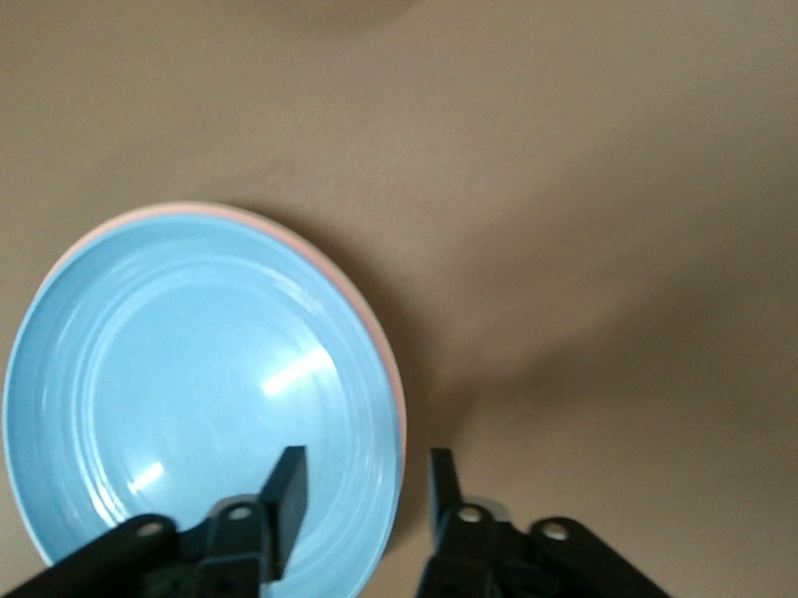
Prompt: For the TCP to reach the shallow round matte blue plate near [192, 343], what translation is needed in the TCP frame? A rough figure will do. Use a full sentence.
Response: Seen from the gripper's frame, the fingertips reach the shallow round matte blue plate by moving 0.10 metres left, 0.03 metres up and 0.09 metres forward.

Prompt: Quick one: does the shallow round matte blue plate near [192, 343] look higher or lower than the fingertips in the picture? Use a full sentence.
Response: The shallow round matte blue plate near [192, 343] is higher in the picture.

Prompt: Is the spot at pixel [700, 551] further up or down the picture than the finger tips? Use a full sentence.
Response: The spot at pixel [700, 551] is further down in the picture.

